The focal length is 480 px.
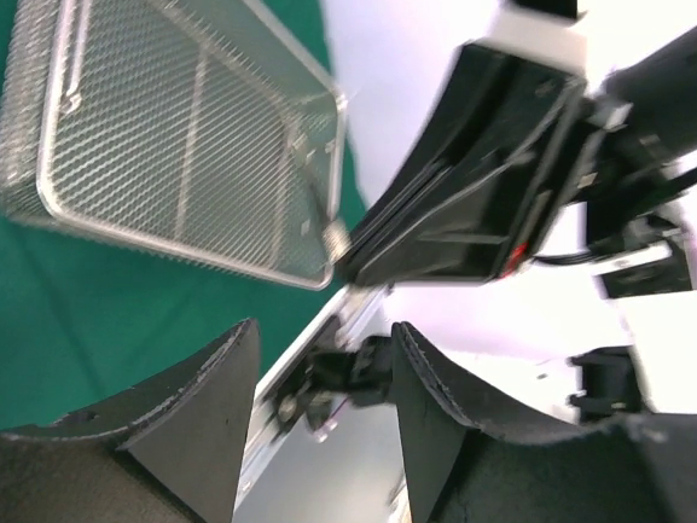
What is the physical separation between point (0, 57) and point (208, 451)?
33.6 cm

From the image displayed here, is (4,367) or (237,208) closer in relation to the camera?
(4,367)

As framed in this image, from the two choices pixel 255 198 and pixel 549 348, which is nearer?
pixel 255 198

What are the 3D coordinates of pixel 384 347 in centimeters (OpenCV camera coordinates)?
(4.6, 11.0, 60.6)

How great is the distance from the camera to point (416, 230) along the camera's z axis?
203mm

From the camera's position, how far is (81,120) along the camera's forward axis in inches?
13.90

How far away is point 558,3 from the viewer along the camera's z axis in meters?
0.208

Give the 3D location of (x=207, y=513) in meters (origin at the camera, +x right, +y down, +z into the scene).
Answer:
(-0.028, 0.050, 0.092)

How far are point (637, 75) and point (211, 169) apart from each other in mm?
370

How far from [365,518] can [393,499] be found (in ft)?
0.449

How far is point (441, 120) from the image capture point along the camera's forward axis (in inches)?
8.63

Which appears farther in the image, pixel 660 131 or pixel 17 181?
pixel 17 181

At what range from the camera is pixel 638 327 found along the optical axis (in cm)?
35.5

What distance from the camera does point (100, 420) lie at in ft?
0.231

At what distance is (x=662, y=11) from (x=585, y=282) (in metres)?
0.389

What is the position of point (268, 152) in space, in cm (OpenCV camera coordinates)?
(-9.5, -12.9, 56.9)

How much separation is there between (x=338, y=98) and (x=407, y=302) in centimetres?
45.1

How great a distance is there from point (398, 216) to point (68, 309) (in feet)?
0.890

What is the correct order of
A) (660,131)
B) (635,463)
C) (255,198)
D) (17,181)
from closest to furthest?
1. (635,463)
2. (660,131)
3. (17,181)
4. (255,198)

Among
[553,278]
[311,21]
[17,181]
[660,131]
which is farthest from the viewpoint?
[553,278]

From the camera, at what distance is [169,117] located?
1.410ft

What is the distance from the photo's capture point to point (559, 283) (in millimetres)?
784

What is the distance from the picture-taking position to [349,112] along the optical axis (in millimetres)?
795
